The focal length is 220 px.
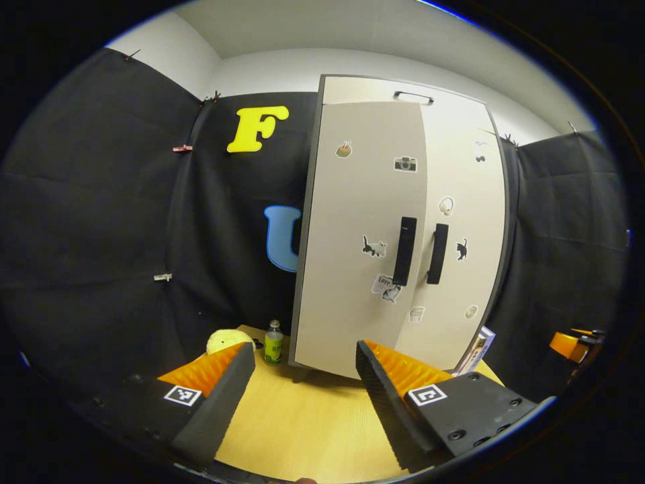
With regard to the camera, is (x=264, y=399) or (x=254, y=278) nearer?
(x=264, y=399)

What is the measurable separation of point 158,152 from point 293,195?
696 mm

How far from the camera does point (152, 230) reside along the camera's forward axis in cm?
72.6

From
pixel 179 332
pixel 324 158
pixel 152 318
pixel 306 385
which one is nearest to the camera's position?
pixel 324 158

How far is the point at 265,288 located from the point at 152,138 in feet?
3.168

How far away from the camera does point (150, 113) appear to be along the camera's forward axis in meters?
0.557

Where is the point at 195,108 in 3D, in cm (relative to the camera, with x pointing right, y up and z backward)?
(-70.2, 87.5, -83.3)

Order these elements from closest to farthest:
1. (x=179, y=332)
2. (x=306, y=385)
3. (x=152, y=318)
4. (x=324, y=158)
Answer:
1. (x=324, y=158)
2. (x=306, y=385)
3. (x=152, y=318)
4. (x=179, y=332)

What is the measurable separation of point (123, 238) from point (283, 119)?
0.942m

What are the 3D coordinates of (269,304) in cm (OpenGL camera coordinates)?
(-23.3, -32.1, -90.4)

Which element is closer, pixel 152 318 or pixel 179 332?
pixel 152 318

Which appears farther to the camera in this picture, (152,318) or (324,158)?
(152,318)

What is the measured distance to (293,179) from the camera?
0.882 metres

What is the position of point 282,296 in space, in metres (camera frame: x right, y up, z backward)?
(-0.172, -0.272, -0.897)

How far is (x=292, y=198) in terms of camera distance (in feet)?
2.899

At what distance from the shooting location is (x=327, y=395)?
490 mm

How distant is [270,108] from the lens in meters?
0.886

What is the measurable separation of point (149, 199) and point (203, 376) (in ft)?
3.149

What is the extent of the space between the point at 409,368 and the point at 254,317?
0.947m

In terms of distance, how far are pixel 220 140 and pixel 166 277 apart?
2.709 feet

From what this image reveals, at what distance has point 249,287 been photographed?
2.991ft

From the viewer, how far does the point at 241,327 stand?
0.886 m

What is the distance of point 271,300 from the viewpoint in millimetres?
903
